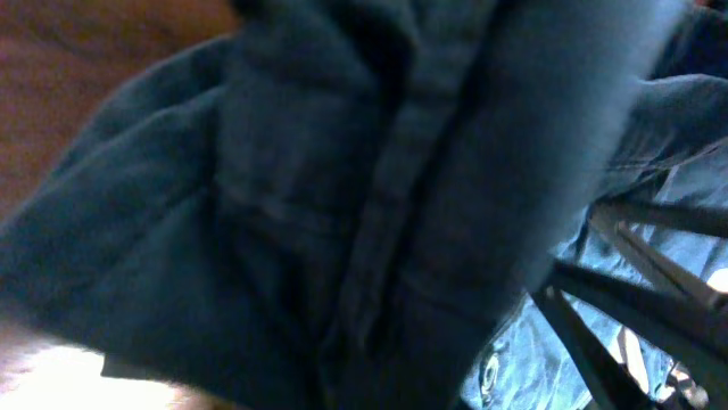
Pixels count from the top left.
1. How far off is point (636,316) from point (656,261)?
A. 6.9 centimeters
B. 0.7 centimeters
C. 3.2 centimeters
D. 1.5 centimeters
A
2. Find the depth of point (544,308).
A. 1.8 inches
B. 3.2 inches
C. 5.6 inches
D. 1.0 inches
C
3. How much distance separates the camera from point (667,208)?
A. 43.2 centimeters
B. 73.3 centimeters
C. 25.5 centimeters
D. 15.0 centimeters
D
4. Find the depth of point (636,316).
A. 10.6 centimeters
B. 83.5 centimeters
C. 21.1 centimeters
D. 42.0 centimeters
A
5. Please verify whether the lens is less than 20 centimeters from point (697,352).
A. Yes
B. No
A
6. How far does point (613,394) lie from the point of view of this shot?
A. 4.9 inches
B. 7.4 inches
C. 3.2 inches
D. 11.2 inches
A
